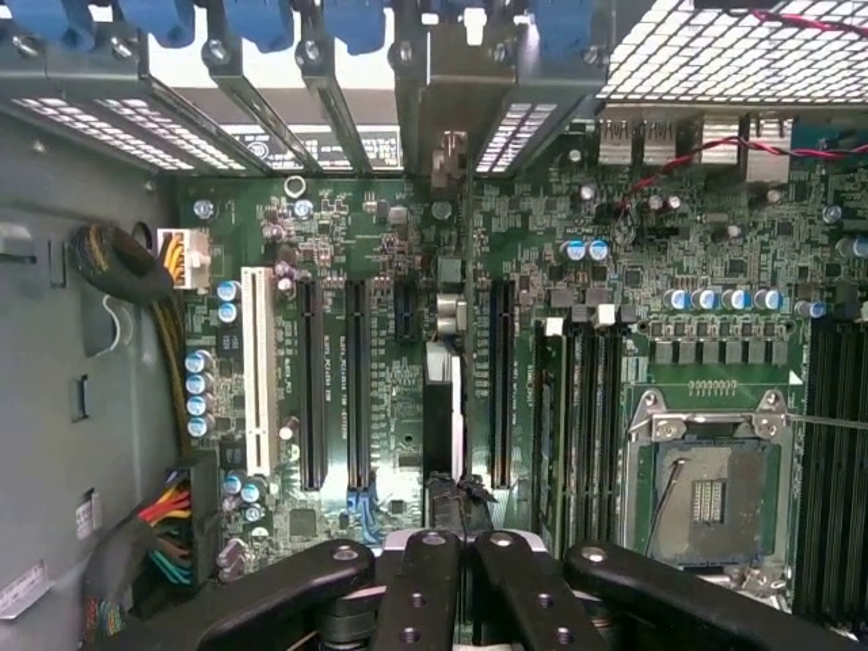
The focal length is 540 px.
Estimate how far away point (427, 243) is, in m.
0.23
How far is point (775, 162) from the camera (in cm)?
20.0
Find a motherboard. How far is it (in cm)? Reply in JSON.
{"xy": [586, 346], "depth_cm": 22.9}
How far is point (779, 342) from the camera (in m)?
0.23
